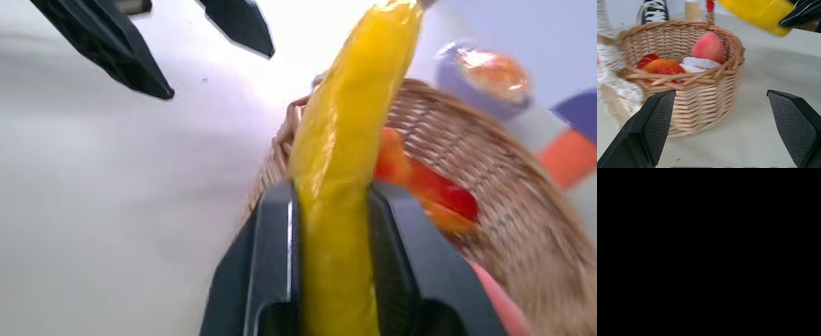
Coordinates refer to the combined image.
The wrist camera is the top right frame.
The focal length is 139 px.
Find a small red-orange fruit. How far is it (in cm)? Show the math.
Pixel: (647, 59)
Opposite edges: (637, 66), (655, 54)
Size in the image = sqrt((655 - 637)^2 + (66 - 54)^2) = 22 px
Actual size ≈ 4.1 cm
Depth = focal length * actual size / size in the image = 139 * 4.1 / 22 = 25.9 cm
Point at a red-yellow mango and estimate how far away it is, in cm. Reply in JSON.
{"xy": [663, 66], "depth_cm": 17.8}
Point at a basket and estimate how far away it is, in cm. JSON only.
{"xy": [702, 101], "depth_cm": 16.5}
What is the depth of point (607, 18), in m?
0.113
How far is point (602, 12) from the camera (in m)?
0.108
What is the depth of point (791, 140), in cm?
7.5
